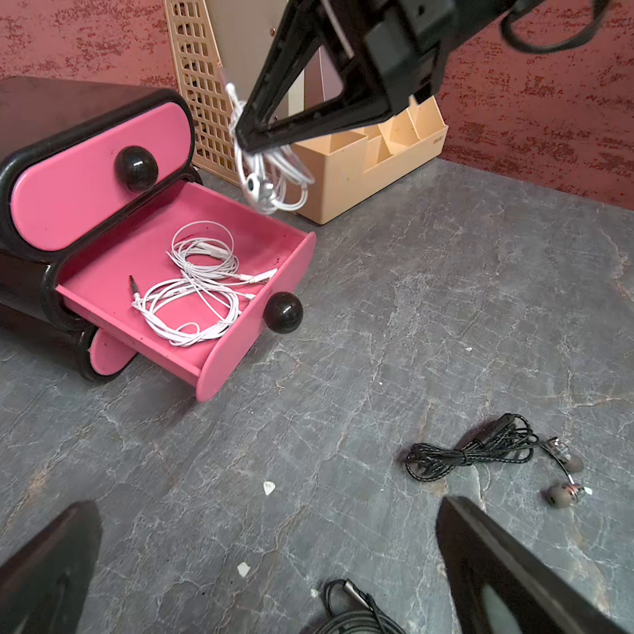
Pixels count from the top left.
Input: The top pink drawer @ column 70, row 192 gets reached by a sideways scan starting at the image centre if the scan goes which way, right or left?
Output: Left
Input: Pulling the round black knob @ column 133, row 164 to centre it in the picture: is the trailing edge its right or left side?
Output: Left
